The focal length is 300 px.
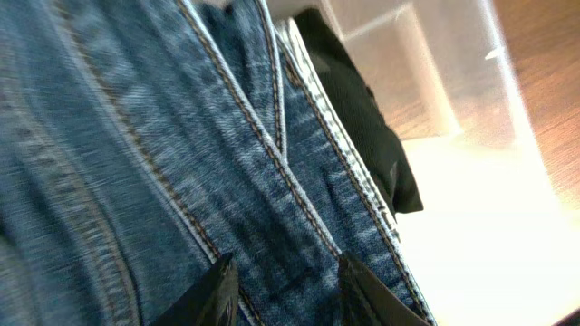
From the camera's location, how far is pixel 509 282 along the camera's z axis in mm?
347

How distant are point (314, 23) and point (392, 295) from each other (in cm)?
21.4

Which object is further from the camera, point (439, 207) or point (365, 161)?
point (439, 207)

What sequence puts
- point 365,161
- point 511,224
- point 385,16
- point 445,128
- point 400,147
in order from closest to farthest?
point 365,161
point 400,147
point 385,16
point 445,128
point 511,224

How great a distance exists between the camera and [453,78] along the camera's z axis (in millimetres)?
302

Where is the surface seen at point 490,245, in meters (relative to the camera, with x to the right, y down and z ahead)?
(0.228, 0.094, 0.335)

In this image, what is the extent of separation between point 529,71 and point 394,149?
0.771 ft

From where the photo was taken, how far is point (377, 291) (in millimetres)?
67

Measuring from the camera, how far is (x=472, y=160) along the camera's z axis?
317mm

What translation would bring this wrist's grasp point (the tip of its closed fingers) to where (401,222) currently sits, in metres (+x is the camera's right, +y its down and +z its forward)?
(0.116, 0.028, 0.213)

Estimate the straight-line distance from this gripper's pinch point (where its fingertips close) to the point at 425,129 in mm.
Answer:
258

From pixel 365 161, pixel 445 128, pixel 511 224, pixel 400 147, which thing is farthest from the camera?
pixel 511 224

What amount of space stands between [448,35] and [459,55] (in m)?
0.024

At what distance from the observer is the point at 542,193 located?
34.2 centimetres

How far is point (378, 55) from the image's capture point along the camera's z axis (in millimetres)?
283

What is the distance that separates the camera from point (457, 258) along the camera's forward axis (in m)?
0.327

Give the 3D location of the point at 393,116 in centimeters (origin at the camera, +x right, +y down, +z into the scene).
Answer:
(10.1, -4.8, 29.3)

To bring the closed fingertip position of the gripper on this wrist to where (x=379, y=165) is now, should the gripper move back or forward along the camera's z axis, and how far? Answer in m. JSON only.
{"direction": "forward", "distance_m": 0.102}

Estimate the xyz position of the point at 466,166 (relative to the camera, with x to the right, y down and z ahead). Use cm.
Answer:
(18.8, 0.2, 31.7)

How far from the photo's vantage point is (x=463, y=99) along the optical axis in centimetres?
30.7

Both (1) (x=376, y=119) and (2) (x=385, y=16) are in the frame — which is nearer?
(1) (x=376, y=119)

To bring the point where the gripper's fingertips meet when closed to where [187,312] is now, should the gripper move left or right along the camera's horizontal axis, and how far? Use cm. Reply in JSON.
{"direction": "left", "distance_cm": 2.0}

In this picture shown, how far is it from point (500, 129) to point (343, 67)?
223 mm

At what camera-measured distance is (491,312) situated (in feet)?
1.137

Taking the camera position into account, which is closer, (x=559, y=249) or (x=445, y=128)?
(x=445, y=128)

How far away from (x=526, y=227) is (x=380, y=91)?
0.246 meters

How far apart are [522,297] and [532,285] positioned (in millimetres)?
19
